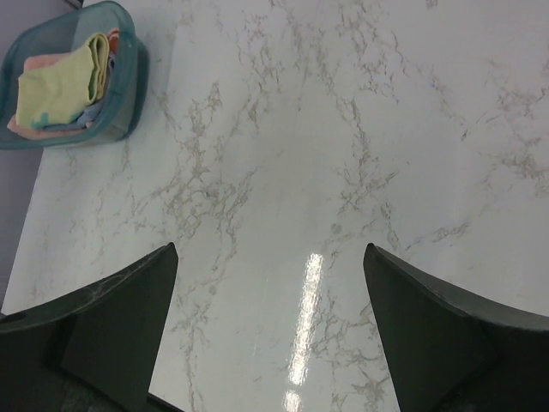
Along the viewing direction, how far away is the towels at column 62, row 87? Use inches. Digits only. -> 24
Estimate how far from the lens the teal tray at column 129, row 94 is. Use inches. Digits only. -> 21
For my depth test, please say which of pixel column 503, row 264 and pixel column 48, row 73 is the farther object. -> pixel column 48, row 73
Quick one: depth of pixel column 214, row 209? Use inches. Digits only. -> 19
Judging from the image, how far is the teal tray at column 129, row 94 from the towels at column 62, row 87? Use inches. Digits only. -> 6
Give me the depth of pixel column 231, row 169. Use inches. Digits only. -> 19
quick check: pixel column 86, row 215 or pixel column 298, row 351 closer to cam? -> pixel column 298, row 351
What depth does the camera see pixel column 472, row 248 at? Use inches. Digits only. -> 13
